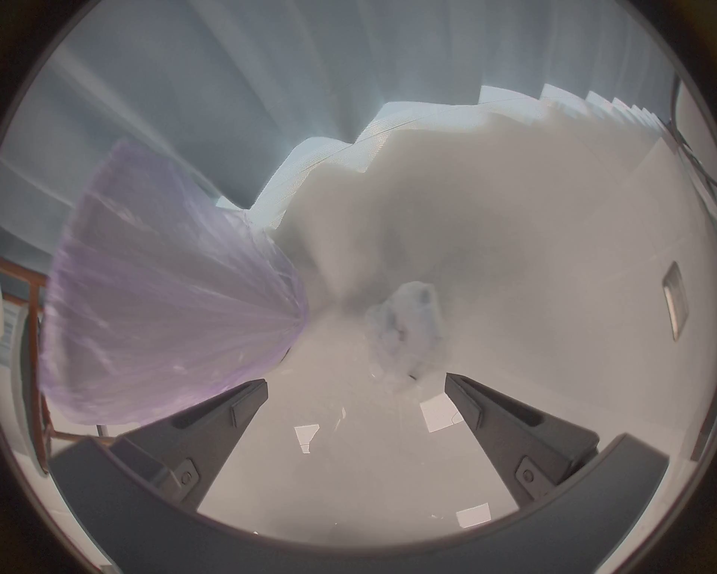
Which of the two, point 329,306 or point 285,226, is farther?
point 285,226

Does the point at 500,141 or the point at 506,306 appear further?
the point at 500,141

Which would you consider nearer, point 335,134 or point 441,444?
point 441,444

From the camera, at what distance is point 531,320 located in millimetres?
173

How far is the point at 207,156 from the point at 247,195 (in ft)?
0.317

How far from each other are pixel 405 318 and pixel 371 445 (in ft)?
0.572

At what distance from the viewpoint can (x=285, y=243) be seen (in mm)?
304

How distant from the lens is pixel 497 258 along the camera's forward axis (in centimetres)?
20.0

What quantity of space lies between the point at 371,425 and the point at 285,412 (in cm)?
12.5

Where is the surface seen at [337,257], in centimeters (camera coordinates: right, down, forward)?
(-2.8, -4.2, 26.6)

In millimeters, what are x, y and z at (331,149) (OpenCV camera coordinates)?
(-53, -272, 330)

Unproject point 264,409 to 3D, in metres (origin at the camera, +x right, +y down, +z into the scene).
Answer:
(-0.144, 0.186, 0.248)

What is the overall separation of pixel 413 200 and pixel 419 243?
0.222 feet

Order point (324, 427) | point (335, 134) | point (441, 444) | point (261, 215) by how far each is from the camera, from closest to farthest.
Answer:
point (441, 444), point (324, 427), point (335, 134), point (261, 215)

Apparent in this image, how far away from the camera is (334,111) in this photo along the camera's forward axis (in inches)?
8.80

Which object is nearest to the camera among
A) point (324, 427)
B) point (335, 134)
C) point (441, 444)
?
point (441, 444)

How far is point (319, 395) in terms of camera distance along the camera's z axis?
0.749 feet

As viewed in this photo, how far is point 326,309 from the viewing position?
9.94 inches

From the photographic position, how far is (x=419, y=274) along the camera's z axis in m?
0.225

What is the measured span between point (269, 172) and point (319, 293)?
248mm

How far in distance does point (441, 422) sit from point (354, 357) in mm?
126

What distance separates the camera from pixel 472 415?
6.7 cm

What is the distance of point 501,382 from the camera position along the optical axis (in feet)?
0.555
